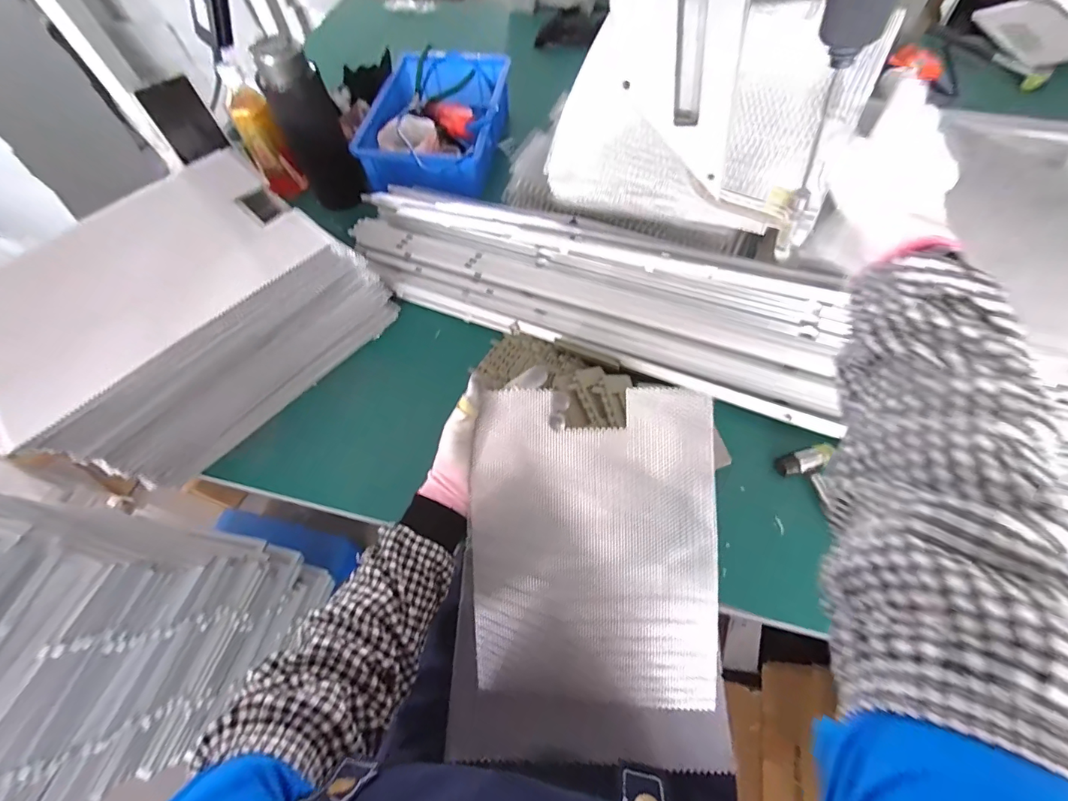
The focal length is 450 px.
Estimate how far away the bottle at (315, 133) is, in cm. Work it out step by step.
Opposite edges: (265, 36), (353, 207)
Physical size: about 30.1 cm
Apparent size = sqrt((353 - 265)^2 + (207 - 36)^2) = 192 px
Depth = focal length * physical size / apparent size = 450 * 30.1 / 192 = 70.5 cm
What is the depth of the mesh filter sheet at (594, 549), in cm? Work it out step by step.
Opposite edges: (631, 387), (629, 705)
Physical size: about 33.1 cm
Apparent size = sqrt((631 - 629)^2 + (705 - 387)^2) = 318 px
Depth = focal length * physical size / apparent size = 450 * 33.1 / 318 = 46.8 cm
